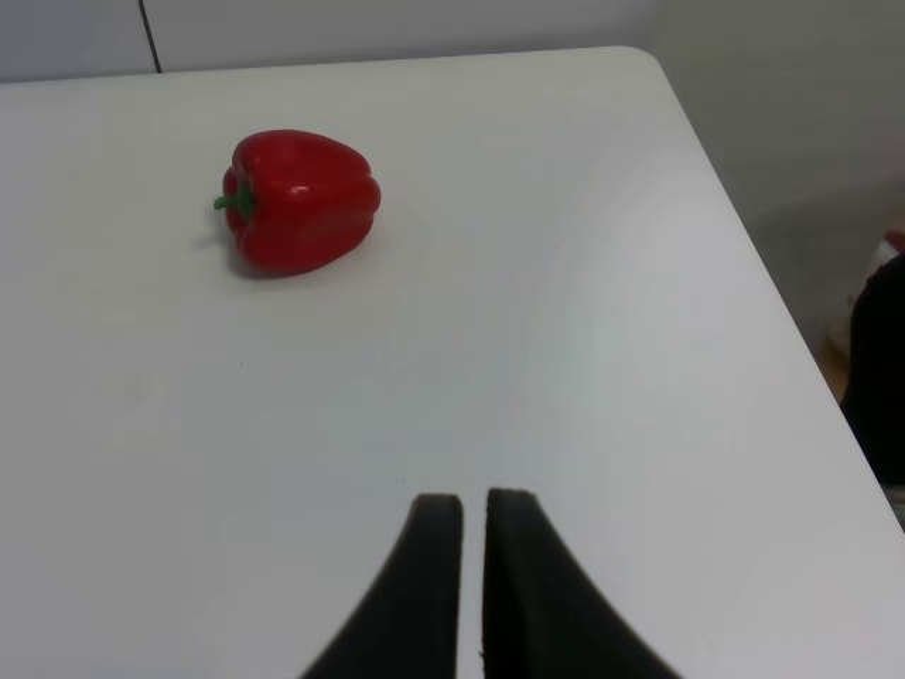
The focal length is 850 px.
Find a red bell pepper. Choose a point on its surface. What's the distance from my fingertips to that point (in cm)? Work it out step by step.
Where the fingertips would meet: pixel (482, 563), depth ≈ 12.0 cm
Red bell pepper: pixel (300, 198), depth ≈ 48.4 cm
Ahead = object depth - fingertip depth = 48.4 - 12.0 = 36.4 cm
Right of the fingertips ≈ -8.9 cm
Down from the fingertips ≈ -11.4 cm
Distance = √(ahead² + right² + down²) = √(36.4² + (-8.9)² + (-11.4)²) = 39.2 cm
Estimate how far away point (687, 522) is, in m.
0.423
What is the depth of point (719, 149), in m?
0.828
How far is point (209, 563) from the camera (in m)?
0.405
